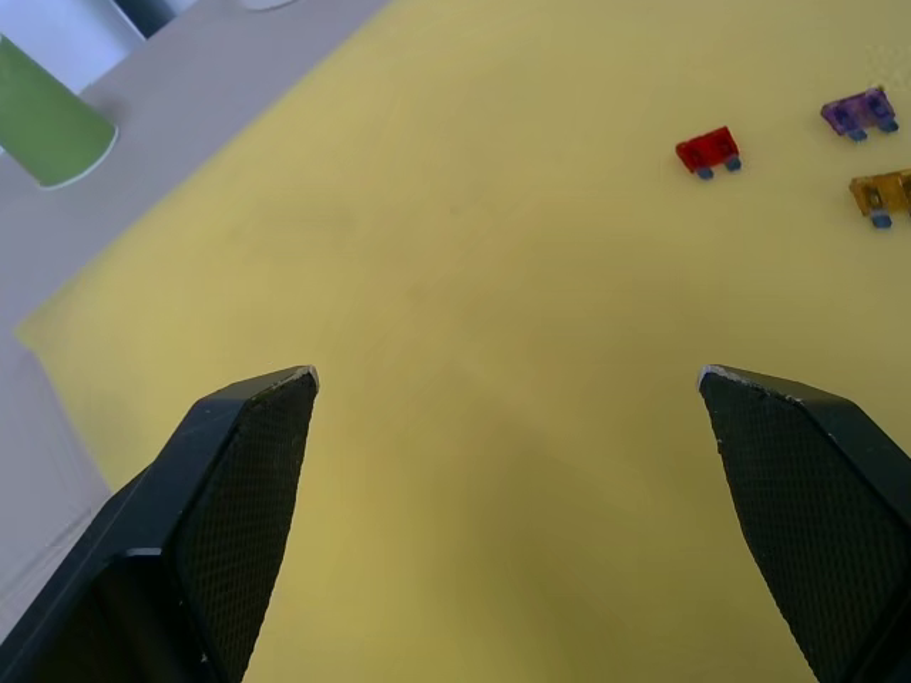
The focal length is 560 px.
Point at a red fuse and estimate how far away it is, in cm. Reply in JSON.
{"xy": [709, 150], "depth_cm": 18.9}
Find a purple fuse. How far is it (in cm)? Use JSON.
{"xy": [864, 110], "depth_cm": 17.8}
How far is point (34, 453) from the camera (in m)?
0.24
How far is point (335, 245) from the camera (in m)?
0.24
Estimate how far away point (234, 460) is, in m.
0.07
